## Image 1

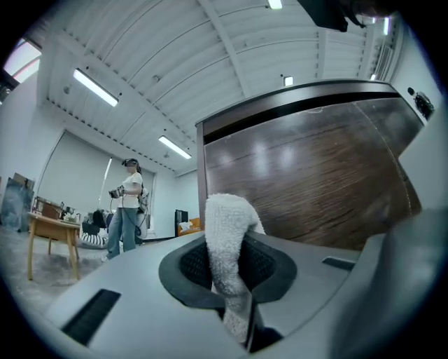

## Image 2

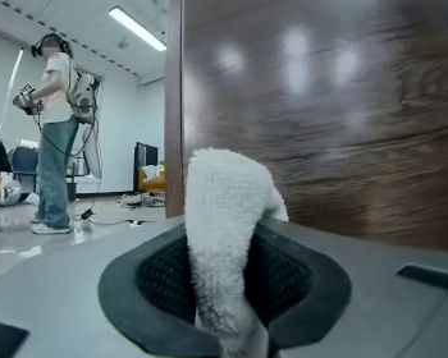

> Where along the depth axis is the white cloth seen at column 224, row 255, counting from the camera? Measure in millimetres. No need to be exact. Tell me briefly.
Its depth is about 92mm.
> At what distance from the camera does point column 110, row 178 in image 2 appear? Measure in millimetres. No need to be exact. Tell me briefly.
Somewhere near 4165mm.
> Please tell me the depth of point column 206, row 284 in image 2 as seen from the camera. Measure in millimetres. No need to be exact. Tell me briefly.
Somewhere near 98mm.
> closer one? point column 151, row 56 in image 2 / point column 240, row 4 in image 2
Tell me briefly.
Point column 240, row 4 in image 2 is closer.
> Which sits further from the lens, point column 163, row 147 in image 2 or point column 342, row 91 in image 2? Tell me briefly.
Point column 163, row 147 in image 2 is more distant.
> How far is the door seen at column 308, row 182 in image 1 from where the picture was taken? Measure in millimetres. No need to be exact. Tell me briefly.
Approximately 132mm.
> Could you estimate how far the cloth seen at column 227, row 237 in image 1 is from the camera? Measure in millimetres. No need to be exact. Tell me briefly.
The depth is 77mm.
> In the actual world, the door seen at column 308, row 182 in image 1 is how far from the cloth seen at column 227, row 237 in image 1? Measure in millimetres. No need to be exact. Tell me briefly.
Roughly 138mm in a straight line.
